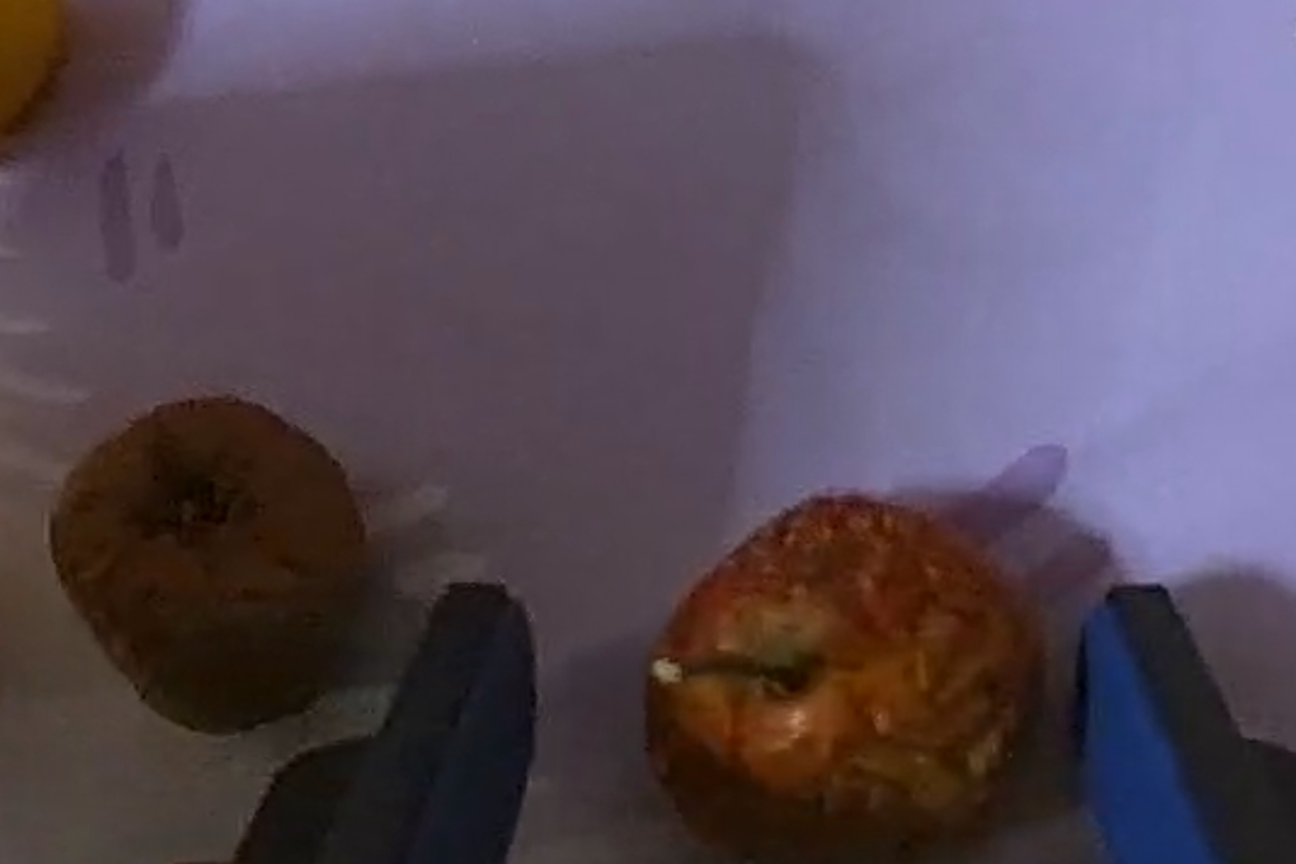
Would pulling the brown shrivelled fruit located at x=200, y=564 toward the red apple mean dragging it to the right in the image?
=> Yes
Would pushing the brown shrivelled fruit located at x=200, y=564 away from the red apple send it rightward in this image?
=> No
